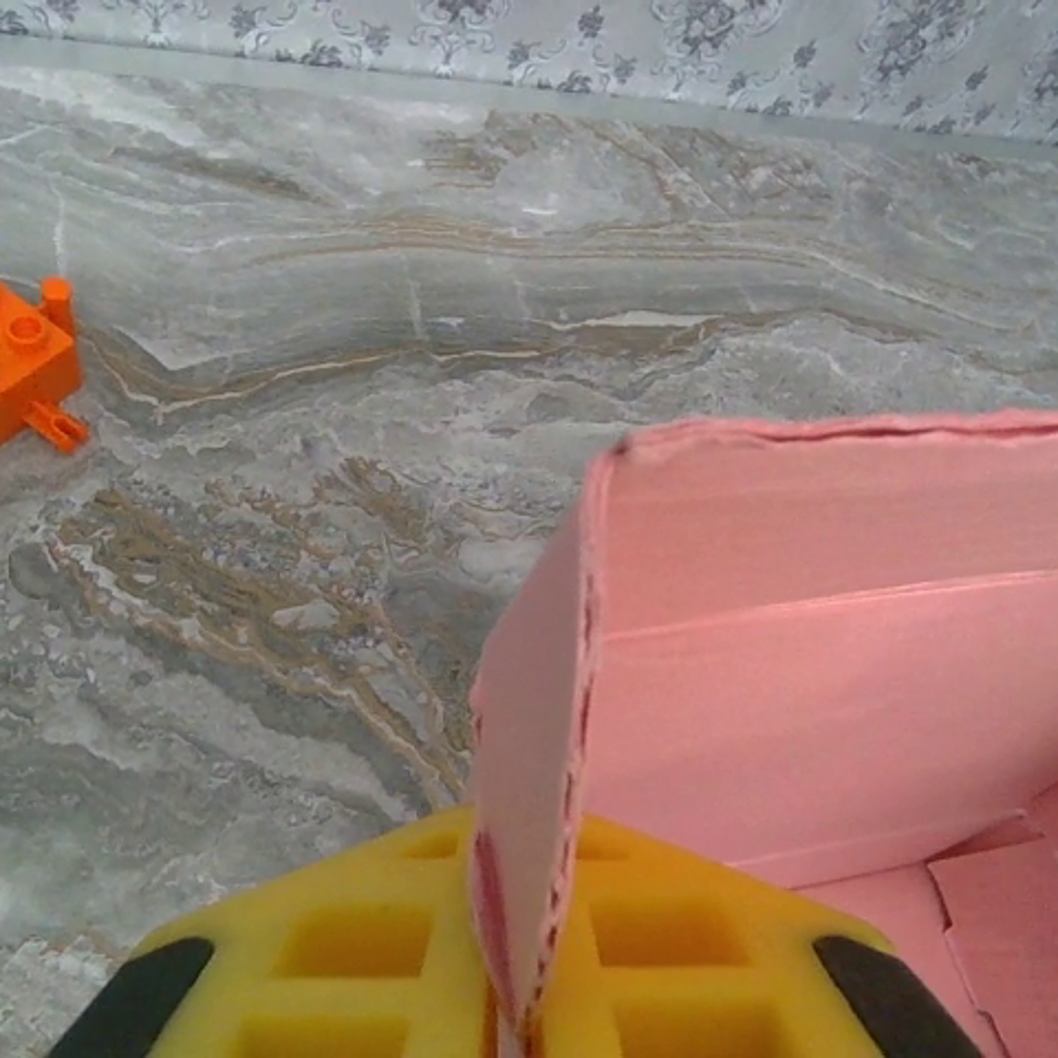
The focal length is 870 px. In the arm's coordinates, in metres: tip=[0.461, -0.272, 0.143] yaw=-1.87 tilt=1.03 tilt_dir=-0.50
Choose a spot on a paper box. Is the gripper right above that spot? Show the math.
Paper box: pixel (867, 660)
Spot straight below the gripper: (339, 960)
Error right in the image ≈ 0.042 m
Error up in the image ≈ 0.022 m
Image right, in the arm's axes = (cos(yaw), sin(yaw)) = (cos(-1.87), sin(-1.87)) = (-0.295, -0.956)
Image up, in the arm's axes = (-sin(yaw), cos(yaw)) = (0.956, -0.295)
Move = error right × image right + error up × image up = 0.042 × (-0.295, -0.956) + 0.022 × (0.956, -0.295) = (0.009, -0.047) m
Target = tip + move = (0.461, -0.272) + (0.009, -0.047) = (0.470, -0.319) m
Length of the move = √(0.009² + (-0.047)²) = 0.048 m
Lined up (within 0.02 m)? 0.048 ≥ 0.02, so no
